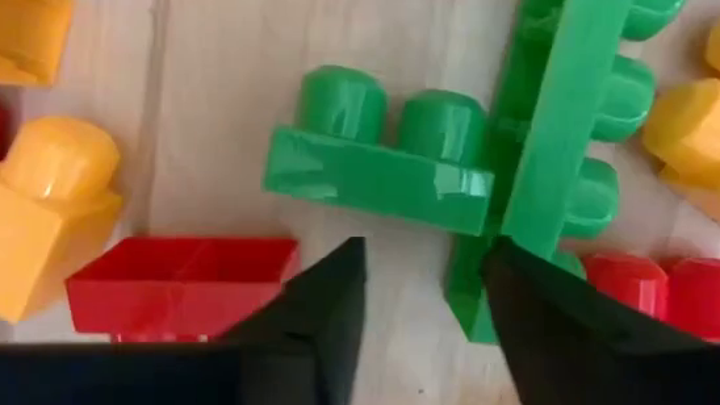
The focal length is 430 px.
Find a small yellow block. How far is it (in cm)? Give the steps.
Location: (42, 203)
Edge pixels: (43, 119), (43, 307)
Apparent size = 307 - 119 = 188 px
Actual size ≈ 5.7 cm
Depth = focal length * actual size / apparent size = 430 * 5.7 / 188 = 13.0 cm
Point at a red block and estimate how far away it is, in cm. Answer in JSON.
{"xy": [168, 289], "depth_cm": 12.1}
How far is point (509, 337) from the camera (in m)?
0.090
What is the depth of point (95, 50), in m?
0.142
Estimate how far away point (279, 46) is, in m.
0.142
